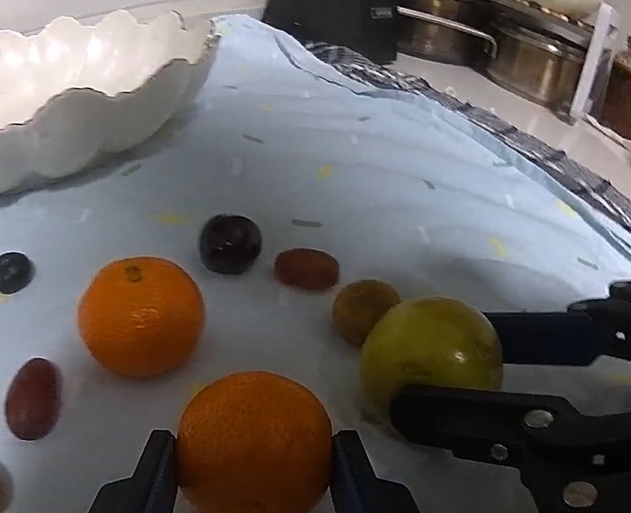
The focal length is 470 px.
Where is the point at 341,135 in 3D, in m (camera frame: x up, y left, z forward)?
(0.090, -0.020, 0.339)

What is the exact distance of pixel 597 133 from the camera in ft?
1.749

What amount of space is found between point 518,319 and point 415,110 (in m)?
0.276

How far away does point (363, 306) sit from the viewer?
0.178 metres

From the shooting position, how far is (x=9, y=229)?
21.3cm

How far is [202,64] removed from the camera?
0.271 metres

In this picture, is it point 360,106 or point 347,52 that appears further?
point 347,52

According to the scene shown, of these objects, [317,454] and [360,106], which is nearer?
[317,454]

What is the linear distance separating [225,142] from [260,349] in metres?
0.178

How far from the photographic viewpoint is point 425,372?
13.4 centimetres

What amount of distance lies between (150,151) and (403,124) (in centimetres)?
20.0

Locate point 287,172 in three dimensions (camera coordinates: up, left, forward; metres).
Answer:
(0.052, 0.016, 0.284)

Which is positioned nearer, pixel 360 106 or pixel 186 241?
pixel 186 241

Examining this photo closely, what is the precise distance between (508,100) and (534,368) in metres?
0.452

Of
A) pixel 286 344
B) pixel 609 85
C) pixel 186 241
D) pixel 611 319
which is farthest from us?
pixel 609 85

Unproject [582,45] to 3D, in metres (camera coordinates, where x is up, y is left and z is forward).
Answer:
(0.285, -0.355, 0.497)

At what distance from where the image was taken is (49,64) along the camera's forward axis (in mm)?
362

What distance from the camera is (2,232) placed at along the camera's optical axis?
0.210 m

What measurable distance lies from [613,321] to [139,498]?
0.489 feet

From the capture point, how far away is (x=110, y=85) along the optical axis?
359mm

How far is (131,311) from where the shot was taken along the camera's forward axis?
14.4 cm

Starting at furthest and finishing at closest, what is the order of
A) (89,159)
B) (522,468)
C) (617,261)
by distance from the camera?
(617,261) → (89,159) → (522,468)

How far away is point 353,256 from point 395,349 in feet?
0.311
